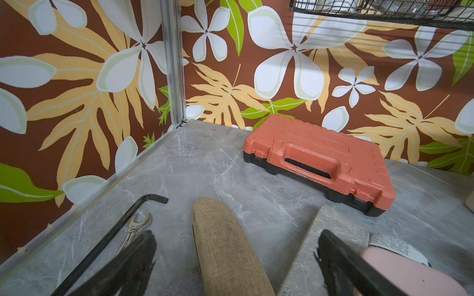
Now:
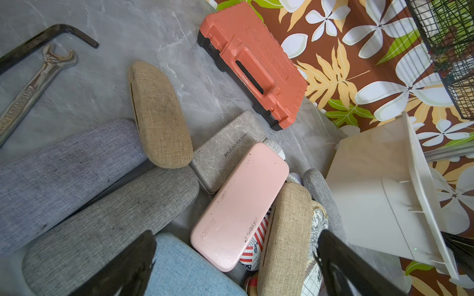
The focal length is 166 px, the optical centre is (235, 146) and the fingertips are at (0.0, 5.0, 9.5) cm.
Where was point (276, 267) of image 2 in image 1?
out of view
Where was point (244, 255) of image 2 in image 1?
out of view
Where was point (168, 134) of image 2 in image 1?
[237, 279]
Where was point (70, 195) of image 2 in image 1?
out of view
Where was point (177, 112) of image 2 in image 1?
[242, 240]
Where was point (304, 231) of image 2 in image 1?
out of view
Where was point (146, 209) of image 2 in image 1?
out of view
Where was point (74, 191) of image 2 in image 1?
out of view
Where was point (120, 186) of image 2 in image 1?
out of view
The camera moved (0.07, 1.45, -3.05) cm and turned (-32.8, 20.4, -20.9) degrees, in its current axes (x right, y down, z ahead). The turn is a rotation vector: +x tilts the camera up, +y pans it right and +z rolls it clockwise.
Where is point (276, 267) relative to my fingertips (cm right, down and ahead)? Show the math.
Match in image 1: out of view, so can't triangulate
Depth by eye ≈ 21.3 cm
Right of the camera ≈ 5.3 cm
Down from the camera ≈ 14.6 cm
Offset = (right, down, depth) − fingertips = (5.3, 14.6, 21.3) − (0.0, 5.0, 9.5) = (5.3, 9.6, 11.8) cm
Would the fingertips close on that exact spot? no
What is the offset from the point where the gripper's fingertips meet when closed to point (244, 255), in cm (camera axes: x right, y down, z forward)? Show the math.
Match in image 1: out of view, so can't triangulate
Depth by eye ≈ 23.9 cm
Right of the camera ≈ 1.3 cm
Down from the camera ≈ 14.7 cm
Offset = (right, down, depth) − fingertips = (1.3, 14.7, 23.9) − (0.0, 5.0, 9.5) = (1.3, 9.7, 14.4) cm
Would the fingertips close on that exact spot? no
